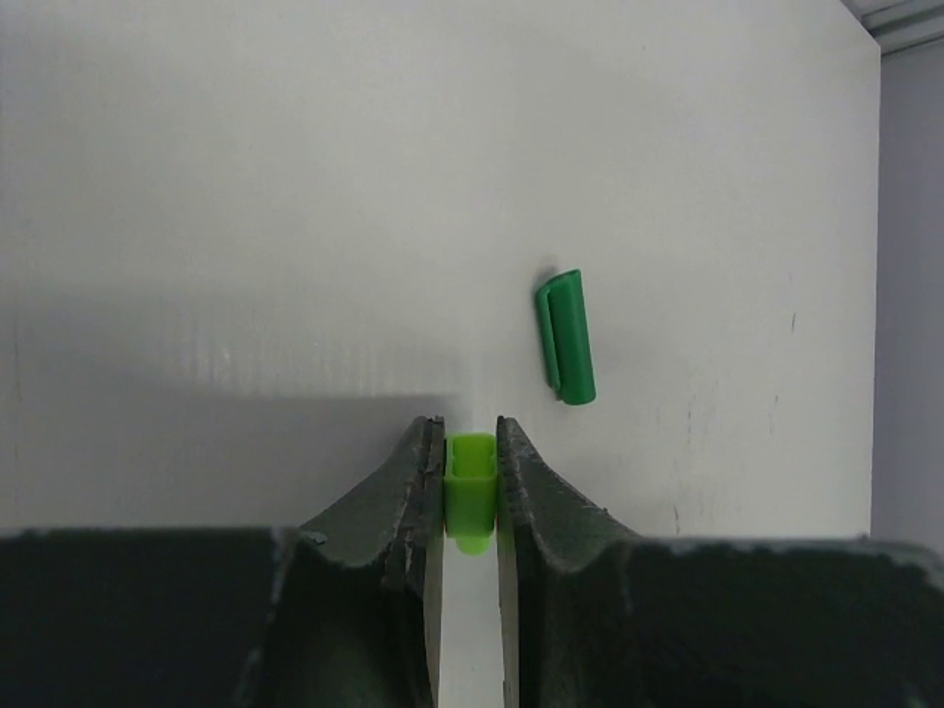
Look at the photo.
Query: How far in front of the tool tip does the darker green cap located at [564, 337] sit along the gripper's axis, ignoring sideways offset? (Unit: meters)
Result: Looks like 0.037 m.
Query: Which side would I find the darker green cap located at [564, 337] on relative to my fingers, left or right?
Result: Right, judging by the image.
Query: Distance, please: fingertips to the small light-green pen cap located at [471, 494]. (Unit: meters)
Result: Estimated at 0.033 m.
